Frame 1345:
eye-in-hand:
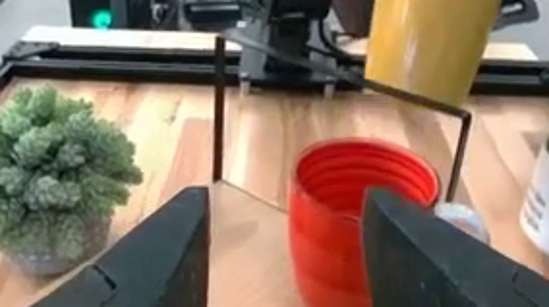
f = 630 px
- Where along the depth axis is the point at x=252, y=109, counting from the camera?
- About 75.8 centimeters.
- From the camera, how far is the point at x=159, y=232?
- About 8.5 centimeters.
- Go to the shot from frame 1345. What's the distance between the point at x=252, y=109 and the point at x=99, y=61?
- About 24.1 centimeters.
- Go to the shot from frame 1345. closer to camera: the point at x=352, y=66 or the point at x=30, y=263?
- The point at x=30, y=263.
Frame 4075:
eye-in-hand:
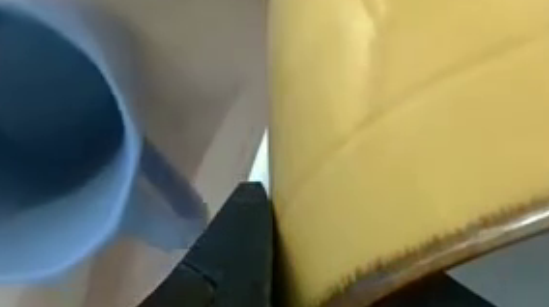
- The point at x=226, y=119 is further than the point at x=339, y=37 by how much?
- About 23.6 centimeters.
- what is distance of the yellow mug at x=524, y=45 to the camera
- About 7.0 centimeters.
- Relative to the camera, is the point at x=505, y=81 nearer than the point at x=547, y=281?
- Yes.
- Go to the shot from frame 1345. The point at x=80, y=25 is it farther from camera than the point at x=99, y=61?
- Yes.
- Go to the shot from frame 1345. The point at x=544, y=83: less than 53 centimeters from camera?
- No.
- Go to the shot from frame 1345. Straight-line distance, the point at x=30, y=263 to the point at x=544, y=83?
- About 64.7 centimeters.
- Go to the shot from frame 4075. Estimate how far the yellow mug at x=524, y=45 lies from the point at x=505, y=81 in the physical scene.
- About 0.5 centimeters.
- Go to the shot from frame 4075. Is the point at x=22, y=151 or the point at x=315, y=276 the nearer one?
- The point at x=315, y=276.
